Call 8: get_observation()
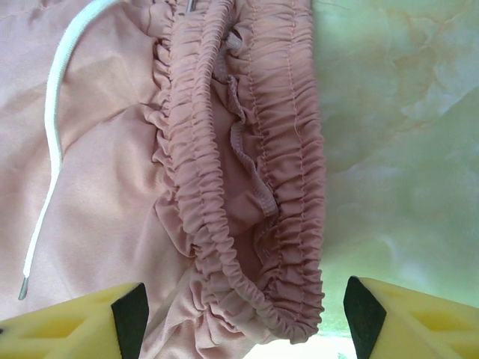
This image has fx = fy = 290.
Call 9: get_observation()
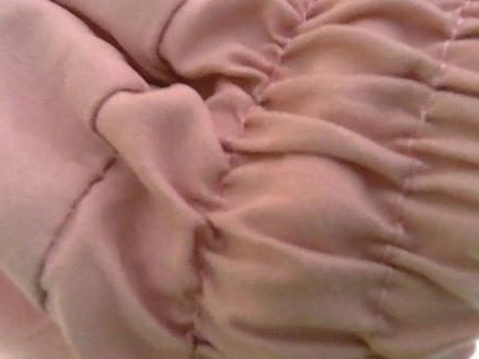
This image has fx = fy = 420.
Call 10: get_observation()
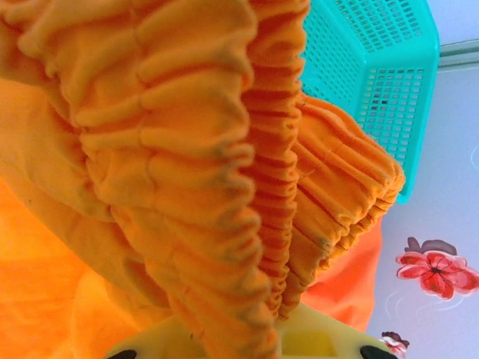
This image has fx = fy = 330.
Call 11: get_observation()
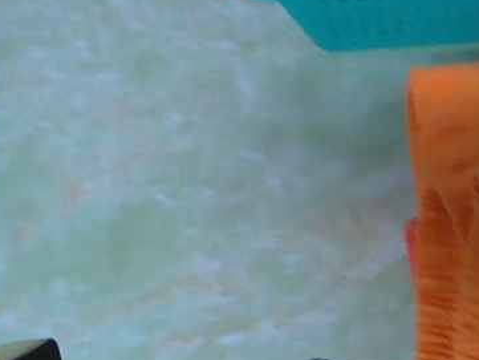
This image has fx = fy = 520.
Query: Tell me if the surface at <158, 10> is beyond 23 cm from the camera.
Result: yes
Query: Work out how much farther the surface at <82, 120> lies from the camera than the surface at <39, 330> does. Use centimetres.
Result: 6.0 cm.
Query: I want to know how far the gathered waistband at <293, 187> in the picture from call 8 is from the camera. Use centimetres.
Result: I'd say 13.3 cm.
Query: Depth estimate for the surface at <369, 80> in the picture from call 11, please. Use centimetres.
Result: The surface at <369, 80> in the picture from call 11 sits about 35.4 cm away.
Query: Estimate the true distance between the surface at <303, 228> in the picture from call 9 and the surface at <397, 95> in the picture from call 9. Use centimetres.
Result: About 2.8 cm apart.
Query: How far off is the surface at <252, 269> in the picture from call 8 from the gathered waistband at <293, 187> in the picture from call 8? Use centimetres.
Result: Close to 4.1 cm.
